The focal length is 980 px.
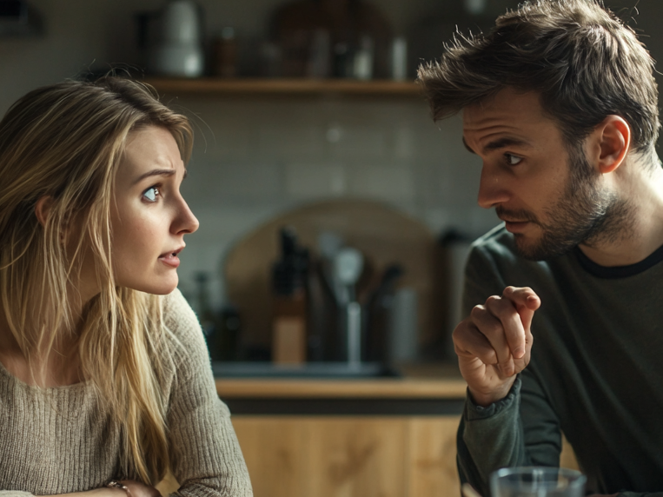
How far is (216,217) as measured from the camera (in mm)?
3171

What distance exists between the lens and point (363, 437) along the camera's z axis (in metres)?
2.51

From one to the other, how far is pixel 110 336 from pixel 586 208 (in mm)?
727

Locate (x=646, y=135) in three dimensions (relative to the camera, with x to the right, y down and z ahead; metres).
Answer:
(0.49, -0.18, 1.52)

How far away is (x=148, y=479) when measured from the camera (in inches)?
56.2

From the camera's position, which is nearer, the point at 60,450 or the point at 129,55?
the point at 60,450

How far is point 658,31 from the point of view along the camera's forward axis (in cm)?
320

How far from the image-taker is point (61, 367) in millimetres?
1436

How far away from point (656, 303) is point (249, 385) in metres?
1.25

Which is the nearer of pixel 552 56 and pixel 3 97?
pixel 552 56

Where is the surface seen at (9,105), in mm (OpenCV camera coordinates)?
(-1031, -457, 3128)

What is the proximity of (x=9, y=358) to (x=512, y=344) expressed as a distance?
27.5 inches

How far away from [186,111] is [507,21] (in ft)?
5.82

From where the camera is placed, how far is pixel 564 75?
144cm

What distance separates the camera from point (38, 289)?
1414 millimetres

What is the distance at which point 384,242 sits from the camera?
3.19m

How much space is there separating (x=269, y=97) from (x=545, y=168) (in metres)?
1.83

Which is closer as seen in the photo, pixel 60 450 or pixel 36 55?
pixel 60 450

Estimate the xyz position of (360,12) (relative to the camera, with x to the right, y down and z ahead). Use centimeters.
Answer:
(9, -76, 315)

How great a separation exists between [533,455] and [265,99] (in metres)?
1.89

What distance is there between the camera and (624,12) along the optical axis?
3158 mm
